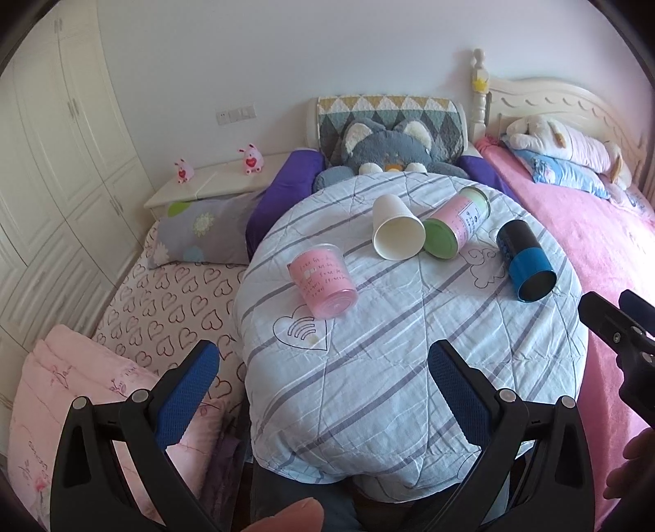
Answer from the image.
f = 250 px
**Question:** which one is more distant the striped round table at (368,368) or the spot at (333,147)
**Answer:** The spot at (333,147)

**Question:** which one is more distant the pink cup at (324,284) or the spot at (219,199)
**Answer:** The spot at (219,199)

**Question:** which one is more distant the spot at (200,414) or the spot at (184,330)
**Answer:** The spot at (184,330)

